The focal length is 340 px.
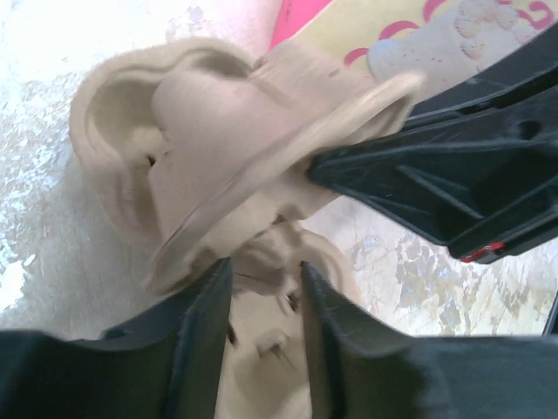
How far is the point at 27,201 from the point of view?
192mm

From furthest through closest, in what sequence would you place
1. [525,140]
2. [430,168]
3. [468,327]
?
[468,327]
[430,168]
[525,140]

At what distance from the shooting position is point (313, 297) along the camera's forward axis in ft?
0.34

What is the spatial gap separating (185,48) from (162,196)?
8.0 centimetres

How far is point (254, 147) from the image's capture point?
113mm

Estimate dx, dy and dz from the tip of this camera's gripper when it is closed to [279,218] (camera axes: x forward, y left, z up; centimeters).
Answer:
(0.5, -0.6, 2.2)

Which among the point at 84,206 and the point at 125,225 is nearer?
the point at 125,225

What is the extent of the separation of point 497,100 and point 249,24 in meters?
0.23

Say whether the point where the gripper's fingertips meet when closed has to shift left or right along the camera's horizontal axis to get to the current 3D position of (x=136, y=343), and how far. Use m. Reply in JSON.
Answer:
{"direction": "left", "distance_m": 0.020}

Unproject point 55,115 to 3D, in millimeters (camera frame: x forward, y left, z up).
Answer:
(204, 140, 59)

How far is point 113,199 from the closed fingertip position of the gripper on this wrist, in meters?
0.08

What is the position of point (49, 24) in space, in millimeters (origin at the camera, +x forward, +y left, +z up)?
(209, 146, 117)

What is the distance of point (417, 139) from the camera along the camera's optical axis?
5.22 inches

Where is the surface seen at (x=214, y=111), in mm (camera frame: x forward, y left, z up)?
(121, 25, 36)

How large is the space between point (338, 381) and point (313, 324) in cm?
3.8

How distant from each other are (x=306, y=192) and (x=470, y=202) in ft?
0.24

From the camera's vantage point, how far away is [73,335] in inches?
7.72

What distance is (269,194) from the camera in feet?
0.48

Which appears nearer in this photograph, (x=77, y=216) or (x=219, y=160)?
(x=219, y=160)

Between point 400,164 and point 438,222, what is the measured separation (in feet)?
0.15

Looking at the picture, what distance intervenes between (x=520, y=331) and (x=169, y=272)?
1.836 ft

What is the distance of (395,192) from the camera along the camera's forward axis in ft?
0.50

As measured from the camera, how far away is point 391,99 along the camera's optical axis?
0.10m

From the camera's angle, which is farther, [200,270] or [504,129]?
[200,270]

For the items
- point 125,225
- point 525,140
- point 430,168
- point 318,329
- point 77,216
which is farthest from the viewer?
point 77,216

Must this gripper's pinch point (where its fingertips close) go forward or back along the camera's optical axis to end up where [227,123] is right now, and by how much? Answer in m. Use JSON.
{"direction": "back", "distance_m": 0.030}

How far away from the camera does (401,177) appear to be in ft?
0.48
